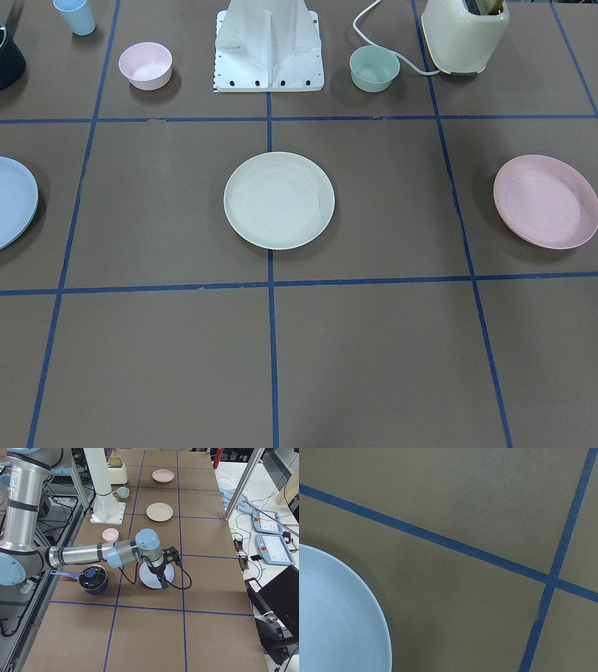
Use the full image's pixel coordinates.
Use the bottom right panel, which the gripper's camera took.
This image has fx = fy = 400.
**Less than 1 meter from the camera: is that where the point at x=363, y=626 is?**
Yes.

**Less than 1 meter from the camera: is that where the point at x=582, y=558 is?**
Yes.

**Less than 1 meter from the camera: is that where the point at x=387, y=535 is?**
Yes.

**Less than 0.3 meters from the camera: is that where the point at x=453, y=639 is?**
No.

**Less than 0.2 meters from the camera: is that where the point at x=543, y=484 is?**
No.

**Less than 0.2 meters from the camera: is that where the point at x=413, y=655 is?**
No.

